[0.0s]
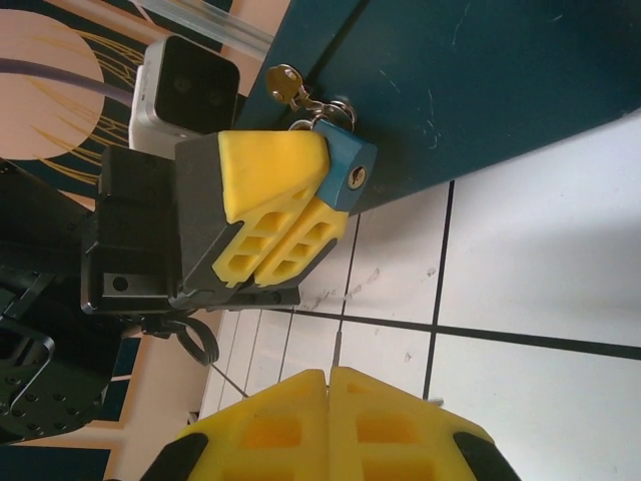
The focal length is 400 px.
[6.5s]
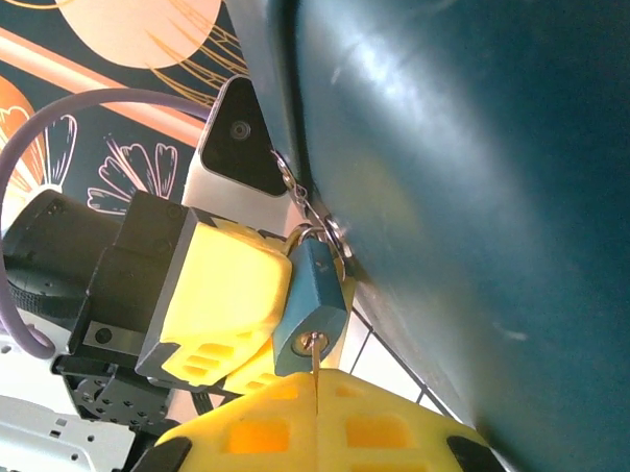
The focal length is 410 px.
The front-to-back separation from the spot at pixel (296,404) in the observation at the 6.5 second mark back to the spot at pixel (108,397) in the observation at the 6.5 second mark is 17.0cm.
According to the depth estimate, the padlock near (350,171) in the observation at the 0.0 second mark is 13.1cm from the camera.
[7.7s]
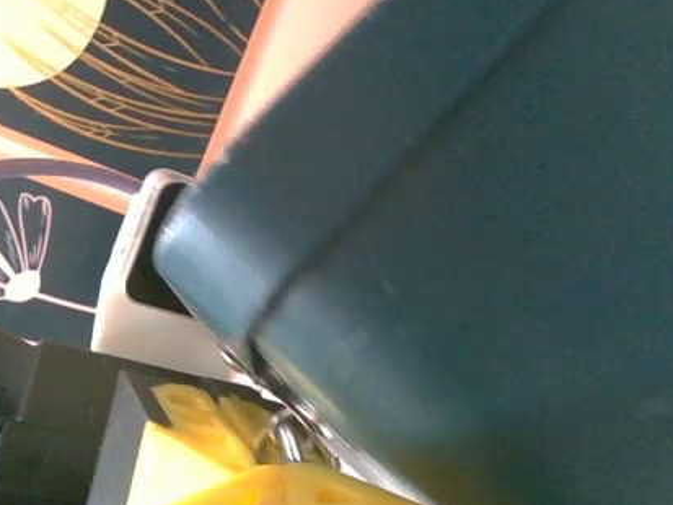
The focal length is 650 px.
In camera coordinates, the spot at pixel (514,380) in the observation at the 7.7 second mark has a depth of 8.0cm.
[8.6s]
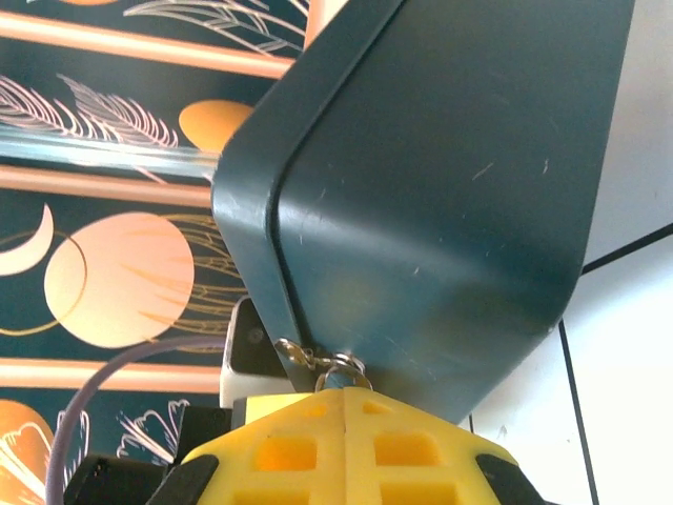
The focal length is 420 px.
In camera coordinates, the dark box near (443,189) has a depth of 7.9cm.
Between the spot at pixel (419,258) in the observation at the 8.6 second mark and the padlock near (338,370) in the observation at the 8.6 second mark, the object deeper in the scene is the padlock near (338,370) in the observation at the 8.6 second mark.
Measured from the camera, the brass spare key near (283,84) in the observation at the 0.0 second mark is 13.7cm away.
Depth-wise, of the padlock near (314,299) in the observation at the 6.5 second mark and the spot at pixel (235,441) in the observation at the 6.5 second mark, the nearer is the spot at pixel (235,441) in the observation at the 6.5 second mark.
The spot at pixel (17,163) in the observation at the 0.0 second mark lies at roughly 62.6cm from the camera.
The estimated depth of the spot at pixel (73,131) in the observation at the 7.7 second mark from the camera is 69.1cm.
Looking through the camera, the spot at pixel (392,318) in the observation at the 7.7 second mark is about 7.9cm away.
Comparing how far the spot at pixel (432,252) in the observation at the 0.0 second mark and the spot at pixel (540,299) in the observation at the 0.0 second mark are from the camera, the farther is the spot at pixel (432,252) in the observation at the 0.0 second mark.
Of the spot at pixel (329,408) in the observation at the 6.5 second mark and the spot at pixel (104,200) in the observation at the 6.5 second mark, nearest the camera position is the spot at pixel (329,408) in the observation at the 6.5 second mark.
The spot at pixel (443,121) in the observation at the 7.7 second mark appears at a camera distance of 8.0cm.
